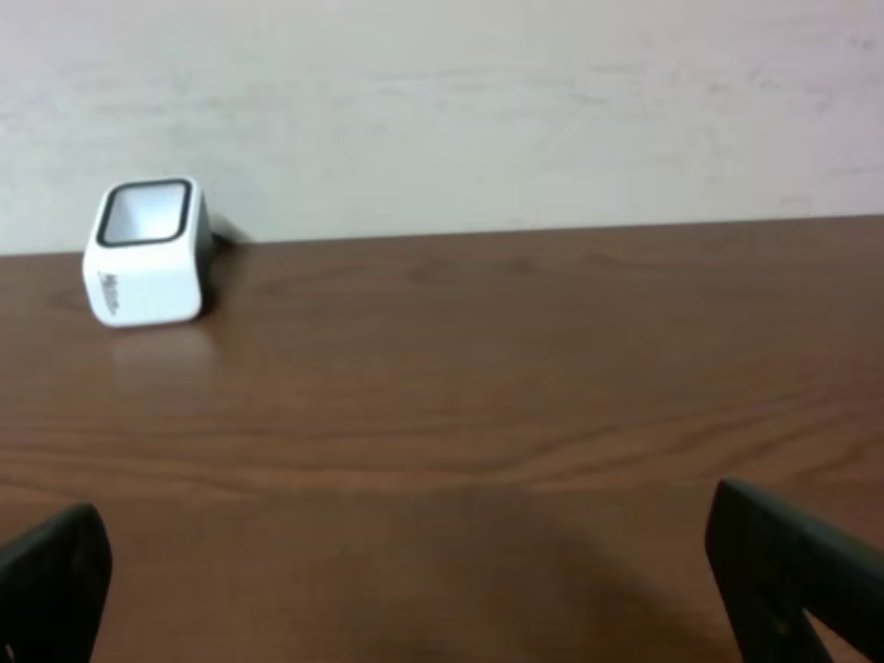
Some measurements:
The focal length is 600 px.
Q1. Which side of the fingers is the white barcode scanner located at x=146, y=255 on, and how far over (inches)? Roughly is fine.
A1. left 8

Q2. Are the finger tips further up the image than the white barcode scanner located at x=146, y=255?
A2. no

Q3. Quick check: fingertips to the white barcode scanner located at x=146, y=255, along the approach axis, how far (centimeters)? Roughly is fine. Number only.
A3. 37

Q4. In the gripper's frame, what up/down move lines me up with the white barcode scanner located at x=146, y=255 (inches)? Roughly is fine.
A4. down 3

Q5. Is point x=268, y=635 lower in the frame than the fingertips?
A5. yes

